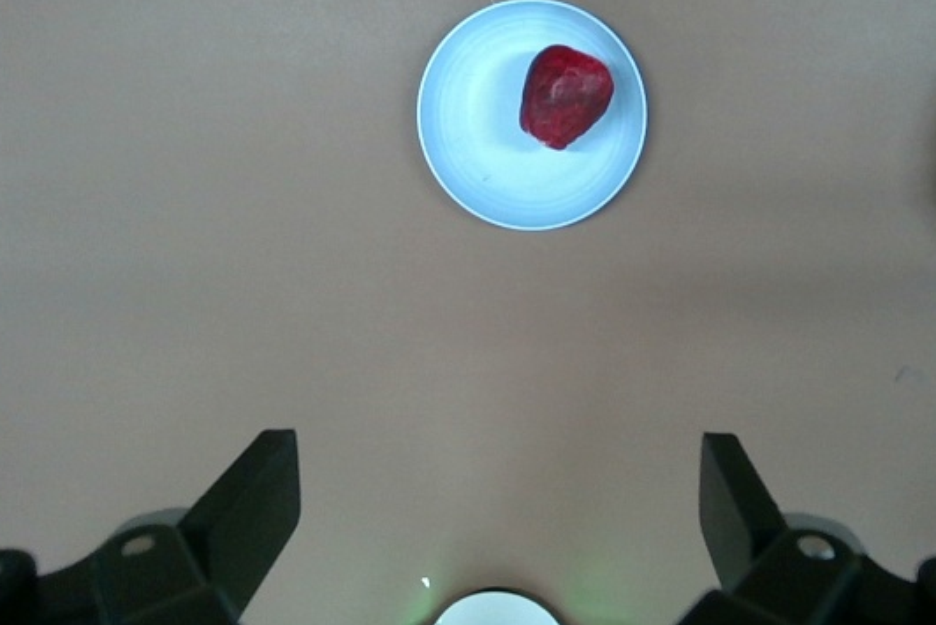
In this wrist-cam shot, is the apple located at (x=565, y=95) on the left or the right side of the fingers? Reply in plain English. Horizontally, the apple located at (x=565, y=95) is offset from the gripper to the right.
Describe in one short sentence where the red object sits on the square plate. The plate is round, not square, and the red object sits right of and above its center.
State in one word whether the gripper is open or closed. Open
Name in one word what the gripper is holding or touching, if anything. Nothing
